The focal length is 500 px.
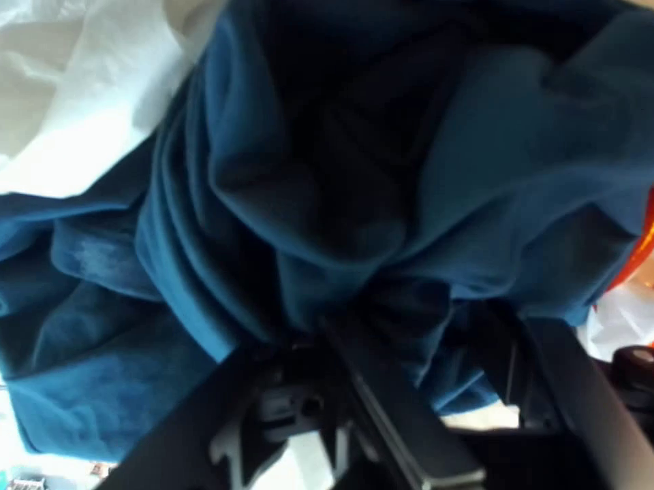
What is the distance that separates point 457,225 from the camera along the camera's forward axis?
0.373 ft

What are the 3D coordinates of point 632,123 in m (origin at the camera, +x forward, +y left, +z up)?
(0.104, -0.063, 0.025)

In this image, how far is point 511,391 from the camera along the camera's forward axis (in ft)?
0.452

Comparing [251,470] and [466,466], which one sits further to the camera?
[251,470]

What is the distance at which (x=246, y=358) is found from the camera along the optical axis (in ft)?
0.368

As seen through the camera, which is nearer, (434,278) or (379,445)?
(379,445)

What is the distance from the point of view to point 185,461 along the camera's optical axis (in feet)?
0.268

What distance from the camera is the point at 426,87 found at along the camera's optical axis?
124 millimetres

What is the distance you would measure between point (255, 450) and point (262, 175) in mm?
62

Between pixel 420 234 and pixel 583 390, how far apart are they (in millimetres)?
45

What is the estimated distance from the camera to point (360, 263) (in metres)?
0.109

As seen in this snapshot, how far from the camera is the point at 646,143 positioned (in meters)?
0.105

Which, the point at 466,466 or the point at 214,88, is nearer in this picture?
the point at 466,466

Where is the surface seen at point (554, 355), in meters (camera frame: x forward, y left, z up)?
(0.117, -0.053, -0.026)

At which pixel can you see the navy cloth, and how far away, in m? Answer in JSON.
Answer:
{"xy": [536, 156], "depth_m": 0.105}

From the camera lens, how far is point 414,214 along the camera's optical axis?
115mm

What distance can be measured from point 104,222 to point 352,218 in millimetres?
85

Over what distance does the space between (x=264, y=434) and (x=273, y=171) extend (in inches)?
2.38
